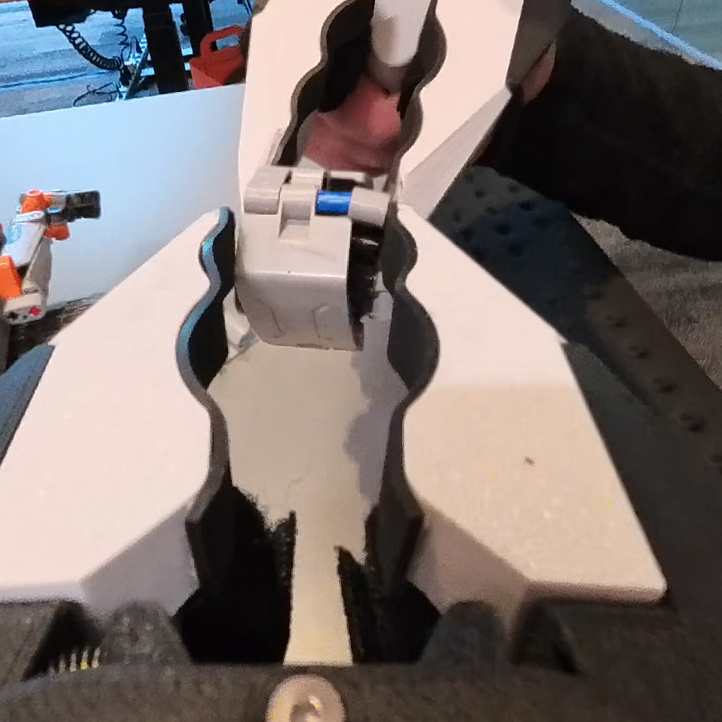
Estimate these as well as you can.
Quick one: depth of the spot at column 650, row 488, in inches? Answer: 3.0 inches
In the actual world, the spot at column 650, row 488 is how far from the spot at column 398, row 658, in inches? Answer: 7.4 inches
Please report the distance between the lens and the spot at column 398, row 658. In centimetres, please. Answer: 24.1 centimetres
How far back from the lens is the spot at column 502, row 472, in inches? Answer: 3.1 inches
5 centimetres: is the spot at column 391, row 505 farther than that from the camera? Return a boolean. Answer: true
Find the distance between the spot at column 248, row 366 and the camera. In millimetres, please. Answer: 345 millimetres
